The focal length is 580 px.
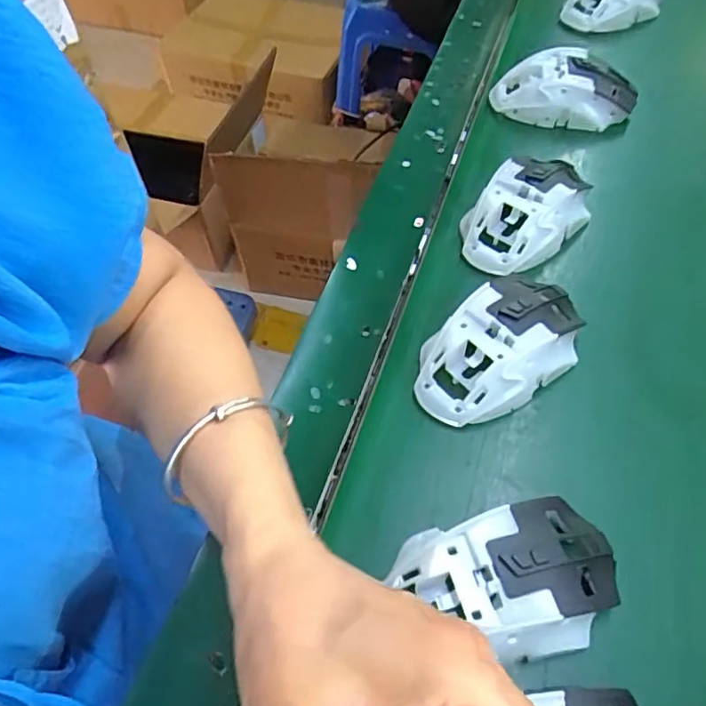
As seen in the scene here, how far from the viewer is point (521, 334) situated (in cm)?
32.5

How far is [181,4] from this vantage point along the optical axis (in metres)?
1.65

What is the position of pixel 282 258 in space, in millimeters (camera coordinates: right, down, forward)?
(-145, -195, 1197)

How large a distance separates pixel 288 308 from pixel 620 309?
0.98 meters

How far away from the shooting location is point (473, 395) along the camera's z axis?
32.4cm

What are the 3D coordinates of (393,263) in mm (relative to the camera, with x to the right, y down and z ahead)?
(28, -61, 398)

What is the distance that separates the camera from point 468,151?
0.47m

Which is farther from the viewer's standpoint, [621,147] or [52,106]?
[621,147]

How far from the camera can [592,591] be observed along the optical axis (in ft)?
0.85

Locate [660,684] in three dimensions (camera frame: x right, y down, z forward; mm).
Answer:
(136, 147, 253)

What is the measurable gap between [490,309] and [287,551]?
19.3cm

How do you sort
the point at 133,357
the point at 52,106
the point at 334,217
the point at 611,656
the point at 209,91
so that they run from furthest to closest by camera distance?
the point at 209,91, the point at 334,217, the point at 133,357, the point at 611,656, the point at 52,106

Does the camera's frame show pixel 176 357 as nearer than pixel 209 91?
Yes

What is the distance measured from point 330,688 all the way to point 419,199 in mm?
349

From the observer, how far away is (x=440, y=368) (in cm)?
33.6

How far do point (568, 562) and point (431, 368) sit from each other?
0.13 m

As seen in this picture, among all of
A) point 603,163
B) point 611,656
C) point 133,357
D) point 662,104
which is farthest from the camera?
point 662,104

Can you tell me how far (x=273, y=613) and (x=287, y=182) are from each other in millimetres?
921

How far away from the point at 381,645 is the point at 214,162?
3.255 ft

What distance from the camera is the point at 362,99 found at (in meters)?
1.37

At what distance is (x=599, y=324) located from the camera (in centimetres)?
37.3

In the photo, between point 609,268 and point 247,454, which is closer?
point 247,454

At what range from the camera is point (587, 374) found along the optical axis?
1.154 ft
